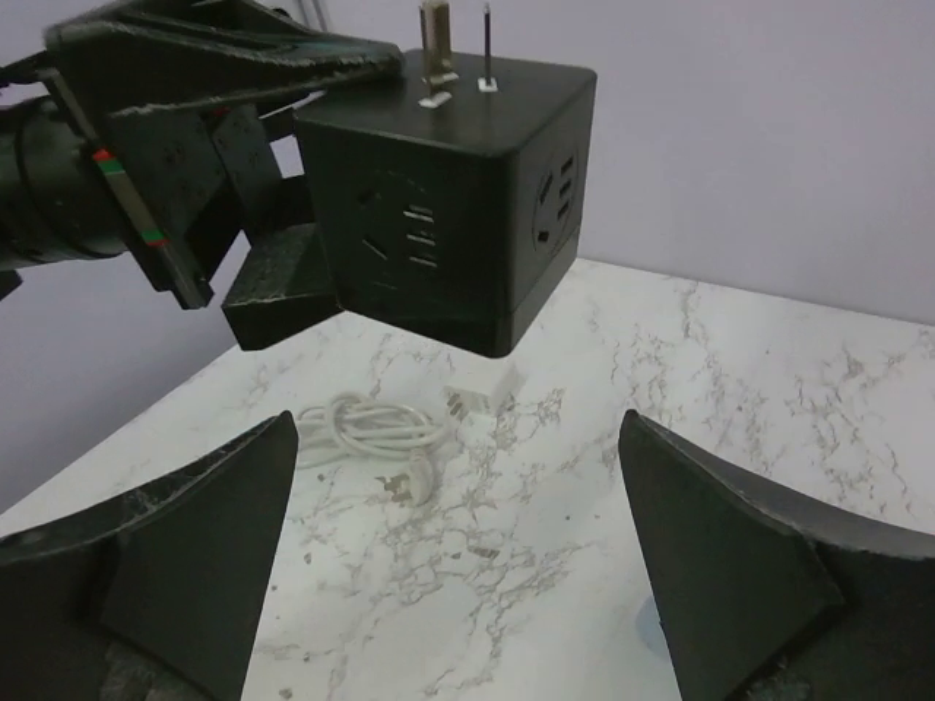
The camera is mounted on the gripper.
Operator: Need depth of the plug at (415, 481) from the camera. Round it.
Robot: 48 cm.
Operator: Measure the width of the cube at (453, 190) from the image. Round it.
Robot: 8 cm.
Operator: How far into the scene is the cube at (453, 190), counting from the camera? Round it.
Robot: 13 cm.
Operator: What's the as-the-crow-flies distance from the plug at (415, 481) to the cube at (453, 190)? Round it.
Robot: 38 cm.
